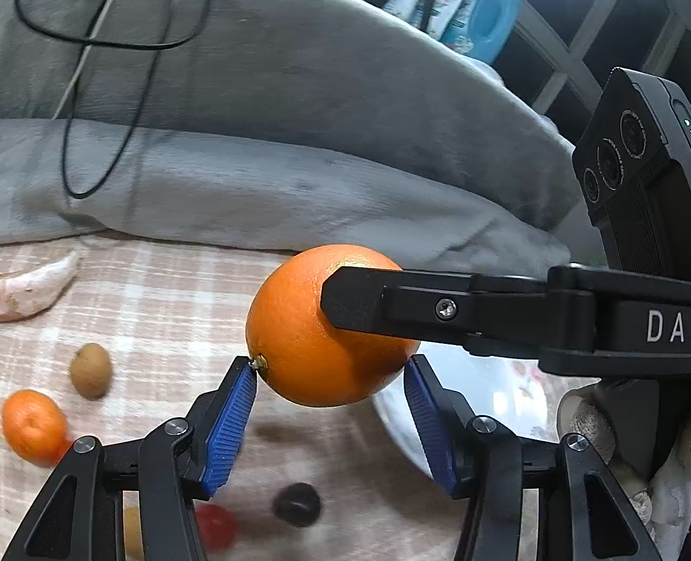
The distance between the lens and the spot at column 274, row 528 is 129 millimeters.
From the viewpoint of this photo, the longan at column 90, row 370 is 122 millimeters away.
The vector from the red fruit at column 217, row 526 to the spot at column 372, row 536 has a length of 89 millimeters.
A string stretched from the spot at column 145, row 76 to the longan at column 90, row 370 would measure 192 millimeters.
